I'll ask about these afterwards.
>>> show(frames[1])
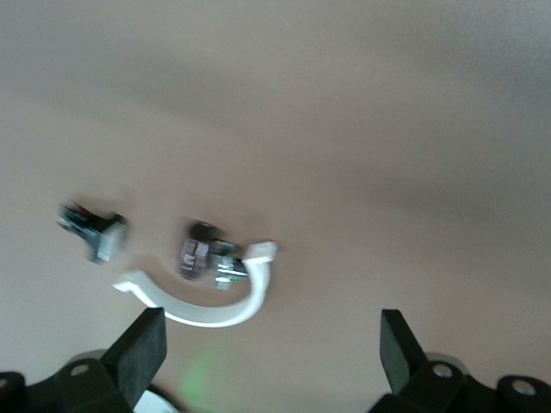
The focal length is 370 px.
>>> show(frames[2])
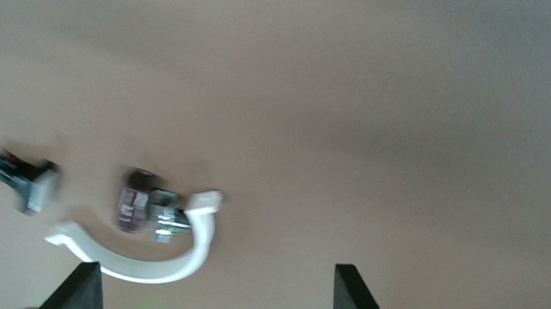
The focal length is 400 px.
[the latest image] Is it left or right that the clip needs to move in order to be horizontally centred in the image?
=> right
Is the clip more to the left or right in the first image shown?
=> left
